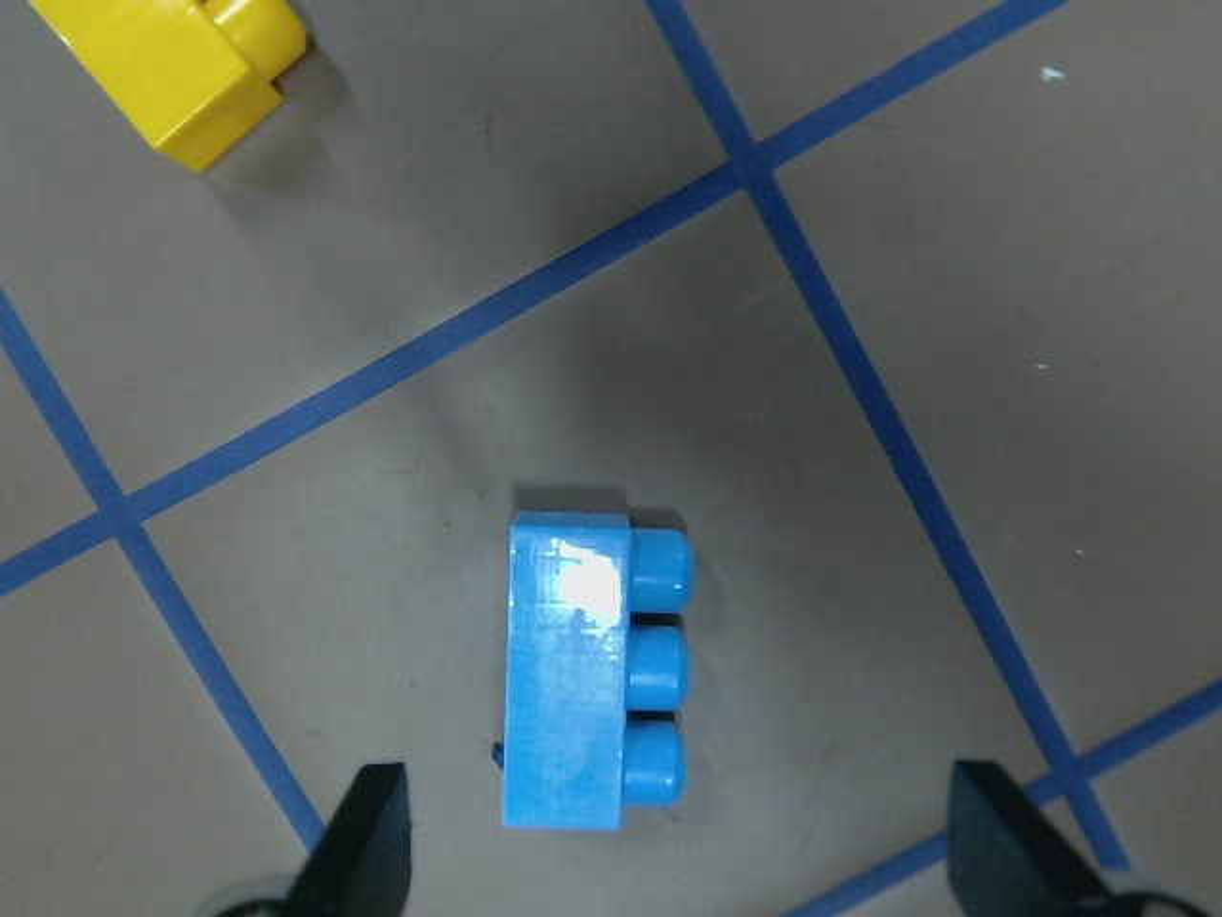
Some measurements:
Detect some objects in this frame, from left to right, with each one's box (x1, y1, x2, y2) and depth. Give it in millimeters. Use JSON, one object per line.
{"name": "yellow toy brick", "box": [31, 0, 307, 172], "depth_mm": 254}
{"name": "blue toy brick", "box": [502, 512, 693, 829], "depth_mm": 273}

